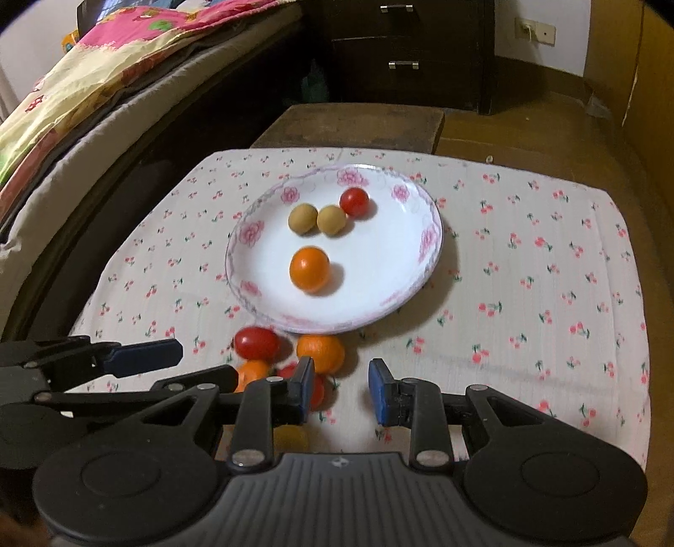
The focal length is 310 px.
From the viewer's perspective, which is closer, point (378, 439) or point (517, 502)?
point (517, 502)

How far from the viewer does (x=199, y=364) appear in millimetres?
248

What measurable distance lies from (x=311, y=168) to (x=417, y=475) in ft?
1.220

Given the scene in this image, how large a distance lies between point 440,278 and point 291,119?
1.302 feet

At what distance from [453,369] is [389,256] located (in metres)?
0.109

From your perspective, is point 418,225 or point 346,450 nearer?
point 346,450

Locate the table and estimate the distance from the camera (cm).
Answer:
(350, 122), 43.0 cm

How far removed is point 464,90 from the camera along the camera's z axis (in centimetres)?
77.8

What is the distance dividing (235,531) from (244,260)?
254 mm

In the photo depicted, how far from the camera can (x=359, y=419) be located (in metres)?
0.204

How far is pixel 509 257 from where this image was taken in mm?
245

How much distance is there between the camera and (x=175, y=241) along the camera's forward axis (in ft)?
1.110

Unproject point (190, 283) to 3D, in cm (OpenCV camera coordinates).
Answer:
(-15.3, -0.9, 29.7)

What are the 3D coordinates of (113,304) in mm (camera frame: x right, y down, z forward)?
(-267, 14, 302)

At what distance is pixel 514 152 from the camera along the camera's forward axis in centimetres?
71.3

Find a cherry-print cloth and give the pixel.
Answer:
(527, 269)

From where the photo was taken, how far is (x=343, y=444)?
0.646ft

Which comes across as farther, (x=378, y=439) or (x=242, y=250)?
(x=242, y=250)

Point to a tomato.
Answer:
(316, 389)

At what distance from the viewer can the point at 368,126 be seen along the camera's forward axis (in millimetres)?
414
